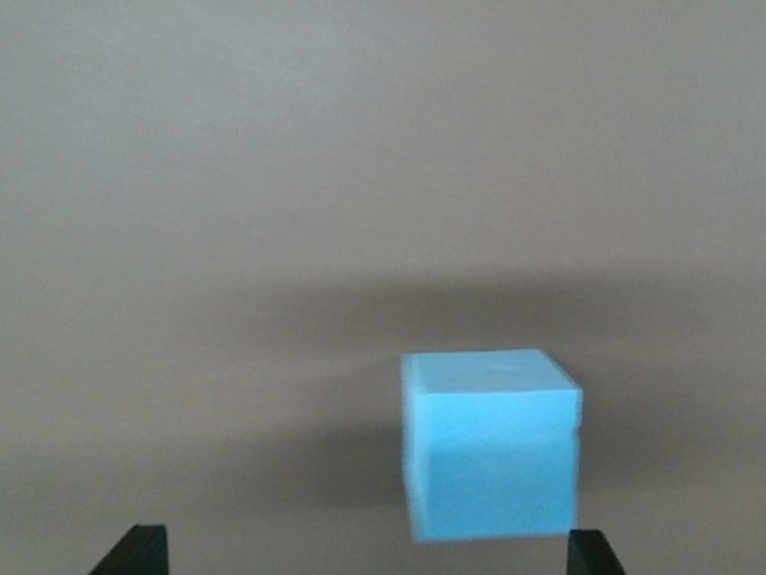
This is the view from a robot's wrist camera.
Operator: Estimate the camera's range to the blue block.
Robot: The depth at the blue block is 22 cm.
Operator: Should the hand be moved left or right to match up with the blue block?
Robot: Horizontally, the blue block is offset from the gripper to the right.
